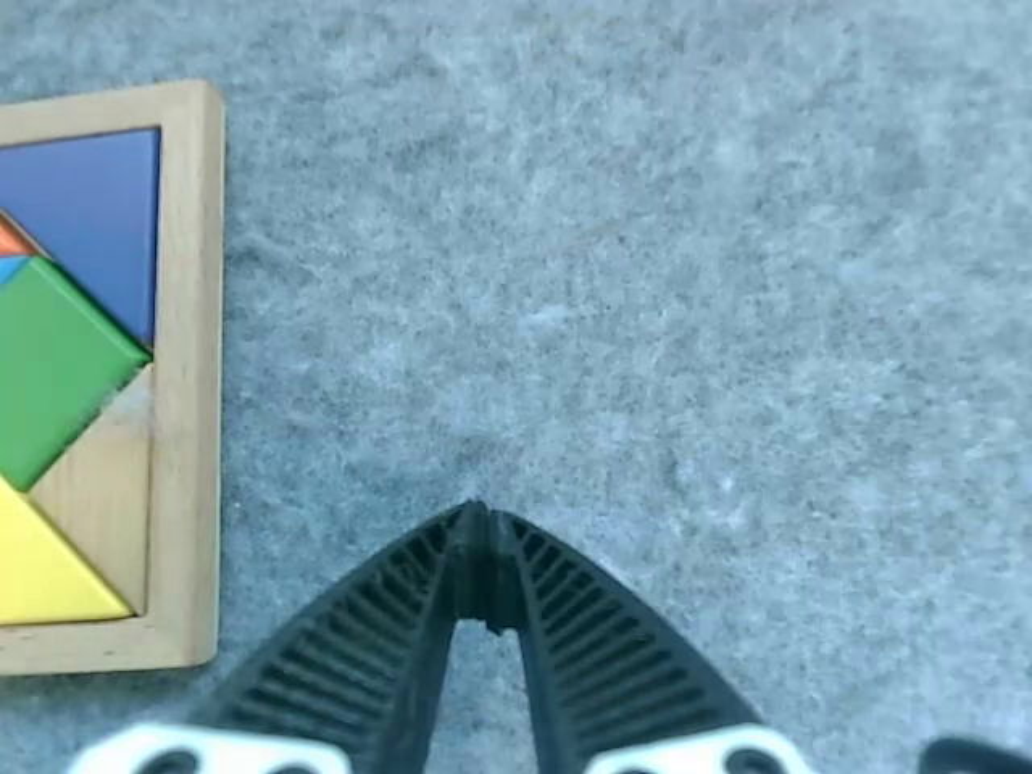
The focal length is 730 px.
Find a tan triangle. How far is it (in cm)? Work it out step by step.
Position in the image: (94, 492)
Opposite edges: (34, 485), (149, 488)
Size in the image = sqrt((149 - 34)^2 + (488 - 485)^2) = 115 px
Real size ≈ 2.3 cm
Distance = focal length * real size / size in the image = 730 * 2.3 / 115 = 14.6 cm
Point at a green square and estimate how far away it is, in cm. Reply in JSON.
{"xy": [66, 358], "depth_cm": 14.6}
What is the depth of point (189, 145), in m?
0.153
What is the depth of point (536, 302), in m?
0.147
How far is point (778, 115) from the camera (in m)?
0.149
